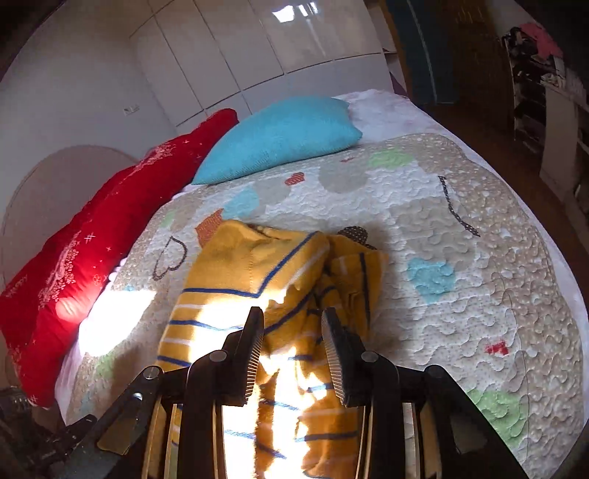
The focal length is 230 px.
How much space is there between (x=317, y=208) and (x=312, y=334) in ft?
0.740

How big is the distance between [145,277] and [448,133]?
2.600 feet

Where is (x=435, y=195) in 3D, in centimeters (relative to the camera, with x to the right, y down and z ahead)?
(20.6, -8.3, 26.7)

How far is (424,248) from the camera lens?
0.754 ft

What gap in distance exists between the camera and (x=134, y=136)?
1432mm

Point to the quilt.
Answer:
(460, 240)

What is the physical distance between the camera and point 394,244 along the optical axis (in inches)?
9.97

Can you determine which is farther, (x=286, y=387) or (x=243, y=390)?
(x=286, y=387)

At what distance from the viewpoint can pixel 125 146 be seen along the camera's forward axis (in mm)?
1352

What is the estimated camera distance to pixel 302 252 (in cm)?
21.8

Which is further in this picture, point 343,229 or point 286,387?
point 343,229

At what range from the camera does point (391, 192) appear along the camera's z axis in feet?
1.007

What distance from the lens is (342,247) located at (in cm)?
25.1

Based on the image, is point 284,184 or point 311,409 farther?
point 284,184

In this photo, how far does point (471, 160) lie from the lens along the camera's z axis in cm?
28.1

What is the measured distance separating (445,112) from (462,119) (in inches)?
10.93

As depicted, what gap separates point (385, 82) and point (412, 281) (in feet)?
6.511

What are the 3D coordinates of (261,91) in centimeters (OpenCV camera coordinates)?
(-25.1, -141.4, 159.3)
